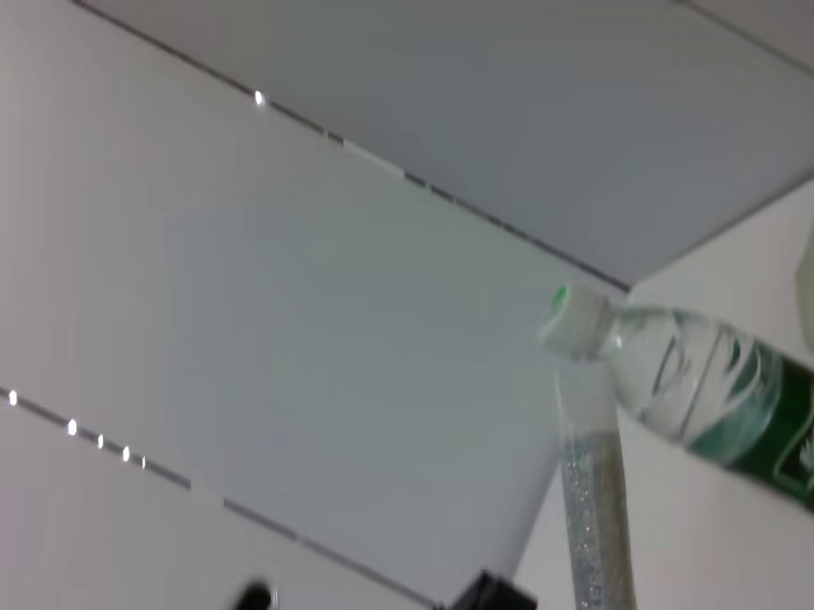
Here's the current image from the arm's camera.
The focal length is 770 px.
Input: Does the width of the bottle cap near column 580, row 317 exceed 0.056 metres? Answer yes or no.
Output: no
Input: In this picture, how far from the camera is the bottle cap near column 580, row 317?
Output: 33.4 centimetres
